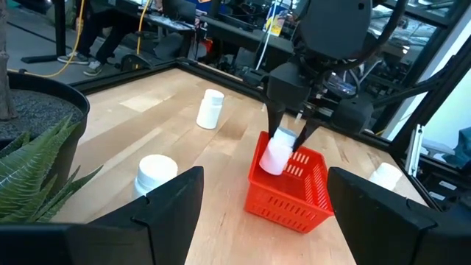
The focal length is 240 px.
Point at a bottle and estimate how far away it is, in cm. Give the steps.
Location: (277, 154)
Opposite edges: (268, 172), (288, 129)
Size in the image = sqrt((288 - 268)**2 + (172 - 129)**2) = 47 px
True size ~ 7.7 cm
Depth = focal length * true size / size in the image = 240 * 7.7 / 47 = 39.3 cm
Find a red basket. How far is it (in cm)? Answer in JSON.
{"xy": [288, 199], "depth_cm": 29.2}
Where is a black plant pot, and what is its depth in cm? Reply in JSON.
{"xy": [25, 82], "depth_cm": 23.9}
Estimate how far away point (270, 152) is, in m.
0.381
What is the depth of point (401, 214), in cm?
6.2
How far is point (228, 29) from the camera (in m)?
1.059
